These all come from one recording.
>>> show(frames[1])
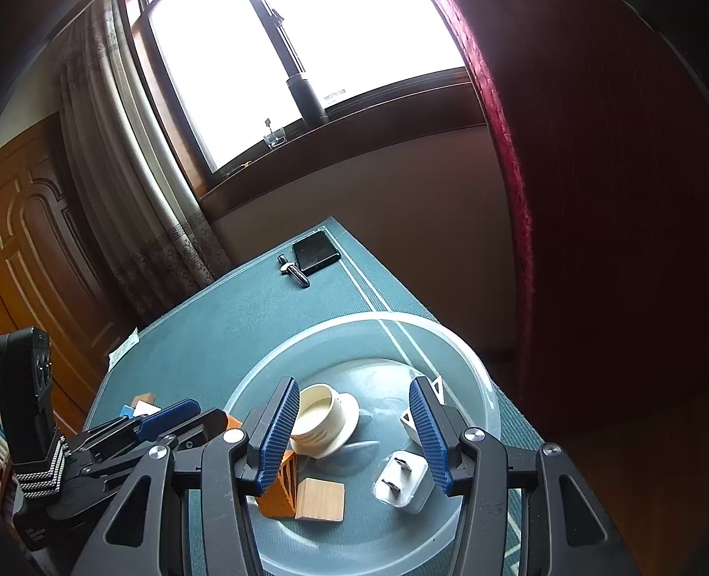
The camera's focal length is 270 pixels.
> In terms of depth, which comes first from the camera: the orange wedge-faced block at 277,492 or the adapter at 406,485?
The adapter
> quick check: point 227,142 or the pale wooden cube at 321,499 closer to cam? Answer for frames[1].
The pale wooden cube at 321,499
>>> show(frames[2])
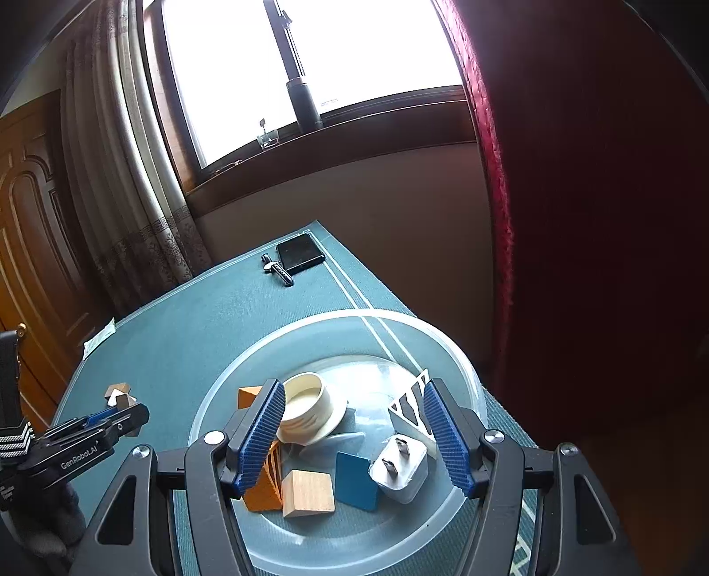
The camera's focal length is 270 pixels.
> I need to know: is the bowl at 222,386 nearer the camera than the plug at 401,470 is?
Nope
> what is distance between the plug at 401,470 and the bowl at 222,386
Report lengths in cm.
18.0 cm
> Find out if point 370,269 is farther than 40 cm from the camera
Yep
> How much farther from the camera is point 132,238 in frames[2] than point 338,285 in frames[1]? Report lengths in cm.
43.5 cm
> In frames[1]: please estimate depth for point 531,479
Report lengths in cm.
5.9 cm
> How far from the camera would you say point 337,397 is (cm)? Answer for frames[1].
19.6 cm
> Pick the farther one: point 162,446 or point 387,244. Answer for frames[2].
Point 387,244
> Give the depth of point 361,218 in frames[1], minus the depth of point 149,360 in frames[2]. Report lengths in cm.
38.9 cm
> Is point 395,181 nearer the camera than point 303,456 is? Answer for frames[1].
Nope
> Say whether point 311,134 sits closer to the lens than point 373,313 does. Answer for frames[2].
Nope
